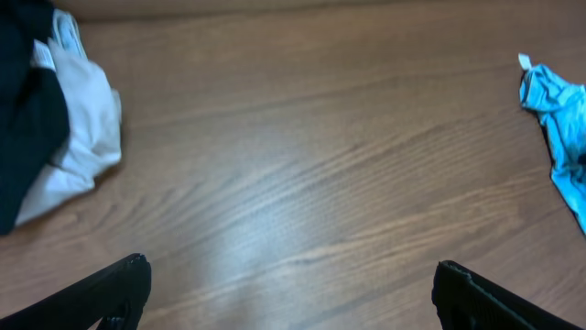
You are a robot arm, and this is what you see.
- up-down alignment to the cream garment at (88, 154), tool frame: Down by 4 cm.
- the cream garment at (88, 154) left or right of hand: Left.
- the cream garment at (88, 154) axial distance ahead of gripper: 19 cm.
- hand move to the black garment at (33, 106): Left by 23 cm; up by 0 cm; forward by 19 cm.
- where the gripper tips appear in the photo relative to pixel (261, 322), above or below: Above.
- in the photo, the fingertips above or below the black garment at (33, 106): Below.
